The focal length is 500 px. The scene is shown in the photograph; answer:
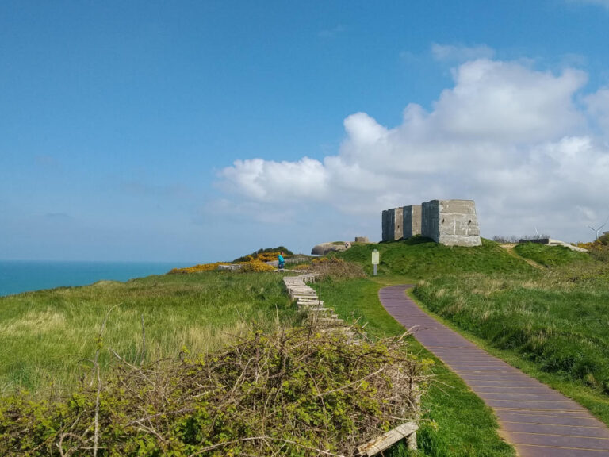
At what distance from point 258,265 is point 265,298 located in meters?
15.9

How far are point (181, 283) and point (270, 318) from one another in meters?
14.5

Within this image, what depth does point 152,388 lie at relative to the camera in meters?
4.53

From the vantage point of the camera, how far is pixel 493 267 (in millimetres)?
30219

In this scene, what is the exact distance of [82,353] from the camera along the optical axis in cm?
1010

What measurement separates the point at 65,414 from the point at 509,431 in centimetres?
500

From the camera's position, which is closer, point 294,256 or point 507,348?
point 507,348

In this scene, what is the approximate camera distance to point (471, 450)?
549 centimetres

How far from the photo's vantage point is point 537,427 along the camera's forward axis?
6218 millimetres

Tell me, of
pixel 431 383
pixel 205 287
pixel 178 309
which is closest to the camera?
pixel 431 383

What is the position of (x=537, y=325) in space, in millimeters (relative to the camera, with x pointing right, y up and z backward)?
(5219, -2183, -10924)

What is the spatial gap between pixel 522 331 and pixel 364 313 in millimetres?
4935

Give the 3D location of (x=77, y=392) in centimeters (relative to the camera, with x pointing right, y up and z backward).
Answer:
(-194, -140, -436)

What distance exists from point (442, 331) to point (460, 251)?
21631mm

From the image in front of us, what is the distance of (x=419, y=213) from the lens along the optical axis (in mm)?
40951

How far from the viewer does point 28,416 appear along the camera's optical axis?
13.4 ft

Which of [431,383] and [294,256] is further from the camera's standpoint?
[294,256]

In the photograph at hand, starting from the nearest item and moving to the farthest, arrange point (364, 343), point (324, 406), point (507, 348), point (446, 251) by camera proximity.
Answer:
point (324, 406)
point (364, 343)
point (507, 348)
point (446, 251)

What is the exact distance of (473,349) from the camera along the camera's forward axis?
10810 millimetres

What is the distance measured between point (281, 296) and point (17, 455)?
13412mm

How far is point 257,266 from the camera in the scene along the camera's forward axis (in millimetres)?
32598

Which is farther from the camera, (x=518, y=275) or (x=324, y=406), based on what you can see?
(x=518, y=275)

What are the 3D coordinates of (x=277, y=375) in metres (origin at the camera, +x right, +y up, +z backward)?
(-0.25, -1.39, -4.71)
